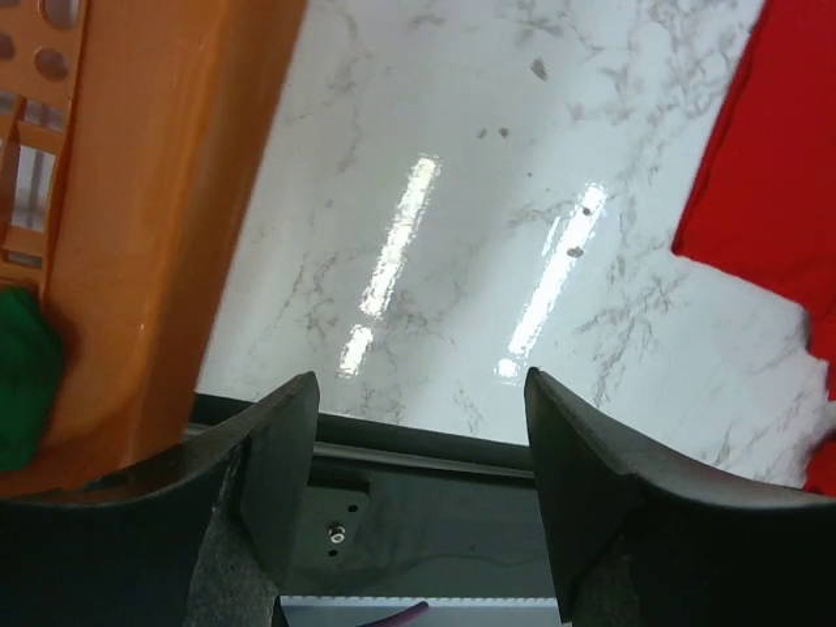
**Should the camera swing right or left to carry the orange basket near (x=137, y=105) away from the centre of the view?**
right

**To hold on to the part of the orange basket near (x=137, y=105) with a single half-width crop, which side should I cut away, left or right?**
right

